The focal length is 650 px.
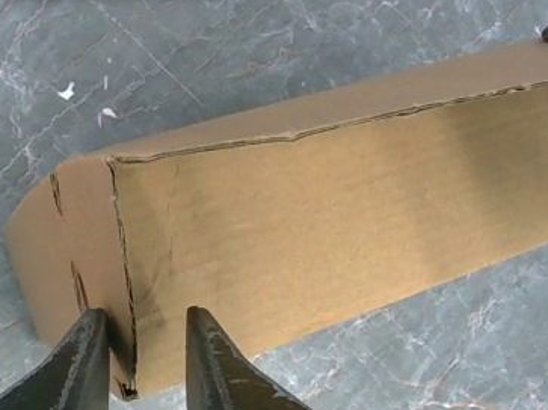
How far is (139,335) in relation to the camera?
0.148 meters

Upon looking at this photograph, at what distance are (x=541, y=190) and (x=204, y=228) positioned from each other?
112 mm

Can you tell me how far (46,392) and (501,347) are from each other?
15.40 inches

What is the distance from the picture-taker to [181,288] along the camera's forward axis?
0.510 feet

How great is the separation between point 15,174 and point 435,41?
285 mm

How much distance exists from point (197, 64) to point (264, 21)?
0.054 metres

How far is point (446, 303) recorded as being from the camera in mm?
422

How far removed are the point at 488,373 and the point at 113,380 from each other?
33.1 cm

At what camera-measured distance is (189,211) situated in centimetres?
15.6

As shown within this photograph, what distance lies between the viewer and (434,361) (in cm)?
41.1

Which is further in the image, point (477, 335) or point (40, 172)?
point (477, 335)

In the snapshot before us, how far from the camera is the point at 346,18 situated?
43.0cm

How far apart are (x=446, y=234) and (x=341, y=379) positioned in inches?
8.17

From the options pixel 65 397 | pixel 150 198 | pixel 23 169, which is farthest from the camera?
pixel 23 169

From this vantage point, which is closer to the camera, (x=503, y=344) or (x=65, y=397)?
(x=65, y=397)

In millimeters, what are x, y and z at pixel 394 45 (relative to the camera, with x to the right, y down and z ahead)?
(74, -101, 442)

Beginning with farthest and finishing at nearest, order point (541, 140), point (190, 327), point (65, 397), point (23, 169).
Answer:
1. point (23, 169)
2. point (541, 140)
3. point (190, 327)
4. point (65, 397)

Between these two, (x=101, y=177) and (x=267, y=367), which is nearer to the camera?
(x=101, y=177)

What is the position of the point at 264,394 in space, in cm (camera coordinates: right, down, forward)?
(-0.2, 2.7, 9.2)

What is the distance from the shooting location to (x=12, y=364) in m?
0.308

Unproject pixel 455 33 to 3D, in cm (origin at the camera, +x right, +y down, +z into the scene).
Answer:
(11.6, -11.2, 46.4)

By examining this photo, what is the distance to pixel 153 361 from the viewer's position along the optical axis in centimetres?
15.0

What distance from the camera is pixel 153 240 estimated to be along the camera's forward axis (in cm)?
15.1
